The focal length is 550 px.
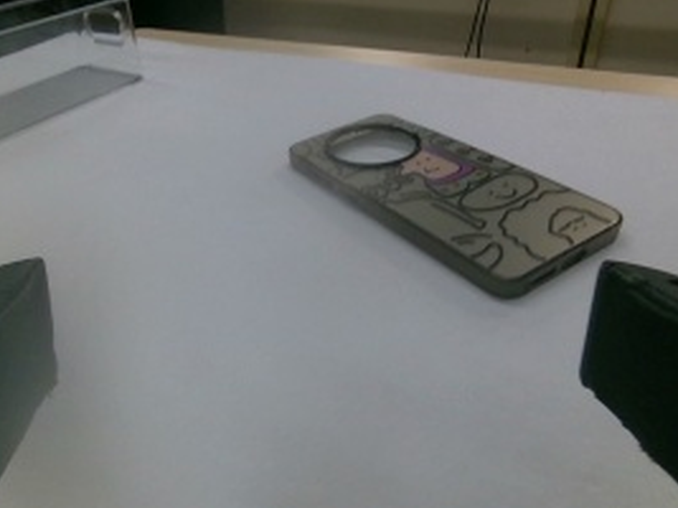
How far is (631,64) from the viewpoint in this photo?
1.43 metres

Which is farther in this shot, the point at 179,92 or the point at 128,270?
the point at 179,92

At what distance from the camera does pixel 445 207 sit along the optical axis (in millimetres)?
270

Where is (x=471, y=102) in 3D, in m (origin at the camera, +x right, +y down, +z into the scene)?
(0.091, -0.106, 0.397)

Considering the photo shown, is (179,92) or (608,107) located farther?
(179,92)

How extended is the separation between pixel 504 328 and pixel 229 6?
70.69 inches

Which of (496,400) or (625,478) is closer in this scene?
(625,478)

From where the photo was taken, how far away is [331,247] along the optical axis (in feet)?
0.87

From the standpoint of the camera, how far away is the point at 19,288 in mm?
73

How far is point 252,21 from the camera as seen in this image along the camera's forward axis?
5.741 feet

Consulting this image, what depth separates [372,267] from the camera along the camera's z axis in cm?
25.2

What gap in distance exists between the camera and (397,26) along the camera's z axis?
158.0 cm

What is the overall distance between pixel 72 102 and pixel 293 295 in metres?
0.31

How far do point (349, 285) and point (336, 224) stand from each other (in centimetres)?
4.8

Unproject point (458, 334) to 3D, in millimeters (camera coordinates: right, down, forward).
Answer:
(44, 30, 218)

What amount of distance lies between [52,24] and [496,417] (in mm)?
405

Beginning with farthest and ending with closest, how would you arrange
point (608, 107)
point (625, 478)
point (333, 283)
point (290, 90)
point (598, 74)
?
point (598, 74) > point (290, 90) > point (608, 107) > point (333, 283) > point (625, 478)

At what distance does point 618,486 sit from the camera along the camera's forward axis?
169mm

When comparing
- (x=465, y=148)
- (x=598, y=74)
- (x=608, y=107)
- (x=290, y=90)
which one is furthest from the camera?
(x=598, y=74)

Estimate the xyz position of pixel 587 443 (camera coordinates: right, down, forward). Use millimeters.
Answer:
(75, 58, 181)

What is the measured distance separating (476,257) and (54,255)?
20.4 centimetres

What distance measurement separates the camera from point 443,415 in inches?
7.45

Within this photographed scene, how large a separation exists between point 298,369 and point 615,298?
0.449 feet
